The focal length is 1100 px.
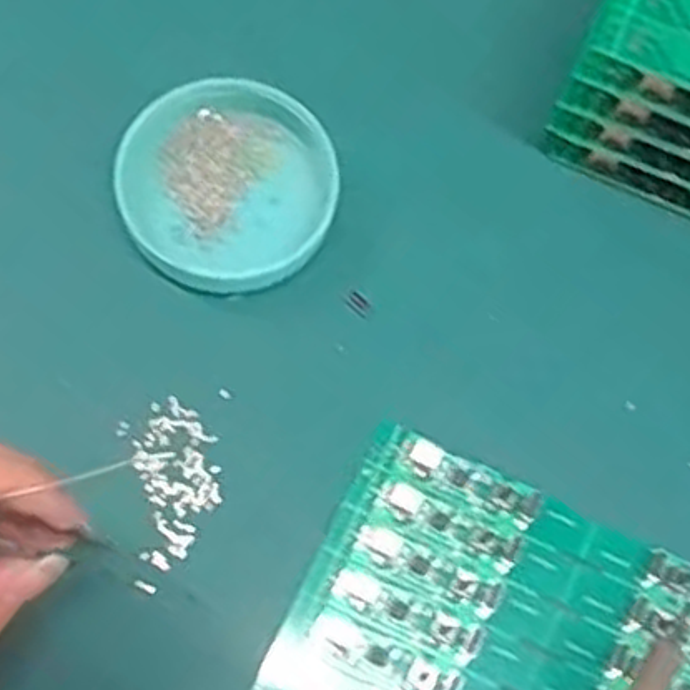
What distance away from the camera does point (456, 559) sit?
1.010ft

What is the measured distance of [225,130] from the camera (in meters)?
0.350

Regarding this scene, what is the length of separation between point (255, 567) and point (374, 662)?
0.140 ft

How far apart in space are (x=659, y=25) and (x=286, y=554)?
173 mm

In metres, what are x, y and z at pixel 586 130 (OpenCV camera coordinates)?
(0.073, -0.064, 0.342)

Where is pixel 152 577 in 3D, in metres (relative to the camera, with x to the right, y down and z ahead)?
(-0.054, 0.065, 0.301)

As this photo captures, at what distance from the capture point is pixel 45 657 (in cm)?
28.9

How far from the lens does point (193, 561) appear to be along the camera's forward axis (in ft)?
0.999

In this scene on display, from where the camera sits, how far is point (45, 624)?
0.291m

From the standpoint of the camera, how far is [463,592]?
30.5 cm

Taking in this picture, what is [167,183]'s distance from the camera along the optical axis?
1.115ft

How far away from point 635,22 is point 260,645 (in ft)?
0.639

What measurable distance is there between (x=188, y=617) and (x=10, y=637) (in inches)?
1.89

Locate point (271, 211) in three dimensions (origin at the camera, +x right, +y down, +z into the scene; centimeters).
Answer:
(-2.3, -4.0, 34.2)

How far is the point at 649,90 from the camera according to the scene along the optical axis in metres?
0.311

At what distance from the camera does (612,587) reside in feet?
1.011

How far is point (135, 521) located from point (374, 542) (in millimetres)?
68
